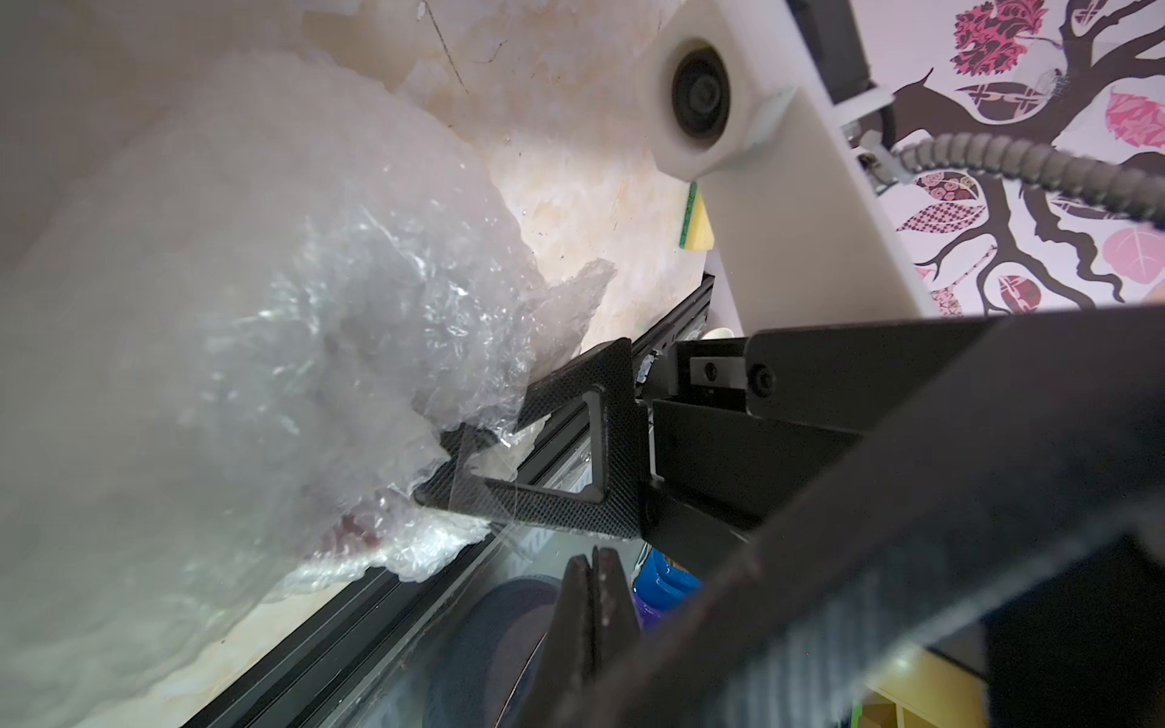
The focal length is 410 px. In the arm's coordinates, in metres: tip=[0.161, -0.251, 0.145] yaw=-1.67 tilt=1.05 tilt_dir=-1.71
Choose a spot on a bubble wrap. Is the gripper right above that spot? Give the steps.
Bubble wrap: pixel (283, 316)
Spot straight below the gripper: (466, 513)
Gap right in the picture ≈ -0.024 m
Gap up in the picture ≈ 0.063 m
Picture right, in the arm's axes = (cos(yaw), sin(yaw)) = (cos(-1.67), sin(-1.67)) = (-0.099, -0.995)
Picture up, in the arm's axes = (-sin(yaw), cos(yaw)) = (0.995, -0.099)
Move = gap right · picture right + gap up · picture up = -0.024 · (-0.099, -0.995) + 0.063 · (0.995, -0.099) = (0.065, 0.018) m
Target = tip + move = (0.161, -0.251) + (0.065, 0.018) = (0.226, -0.233) m
Distance to move = √(0.065² + 0.018²) = 0.067 m
Lined up (within 0.02 m)? 0.067 ≥ 0.02, so no
